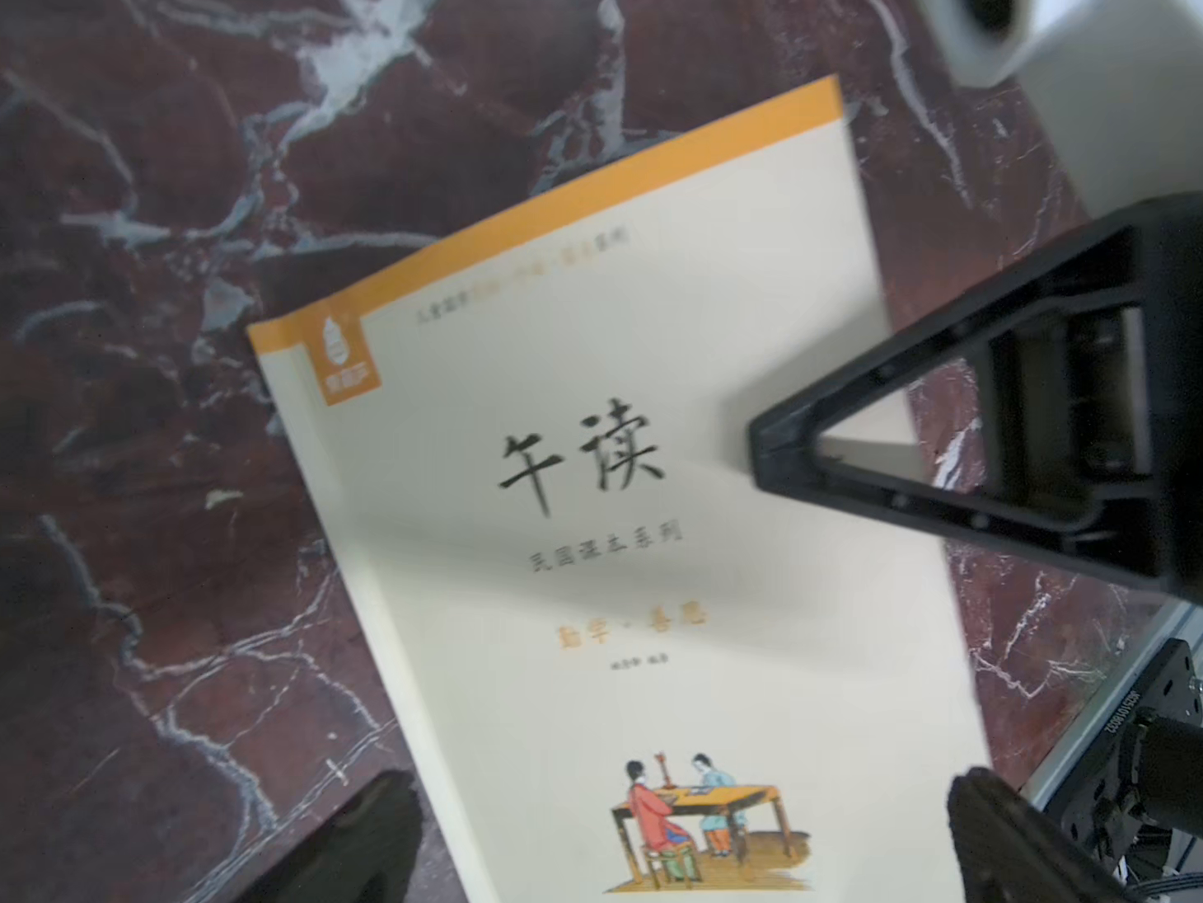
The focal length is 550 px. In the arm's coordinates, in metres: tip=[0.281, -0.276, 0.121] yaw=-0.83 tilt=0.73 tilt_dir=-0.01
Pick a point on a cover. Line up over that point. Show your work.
Cover: pixel (620, 584)
Where the gripper would land: (557, 682)
Error right in the image ≈ 0.010 m
Error up in the image ≈ 0.026 m
Image right, in the arm's axes = (cos(yaw), sin(yaw)) = (cos(-0.83), sin(-0.83)) = (0.675, -0.738)
Image up, in the arm's axes = (-sin(yaw), cos(yaw)) = (0.738, 0.675)
Move = error right · image right + error up · image up = 0.010 · (0.675, -0.738) + 0.026 · (0.738, 0.675) = (0.026, 0.010) m
Goal = tip + move = (0.281, -0.276) + (0.026, 0.010) = (0.307, -0.266) m
Length of the move = √(0.026² + 0.010²) = 0.028 m
Lined up already (within 0.02 m)? 0.028 ≥ 0.02, so no
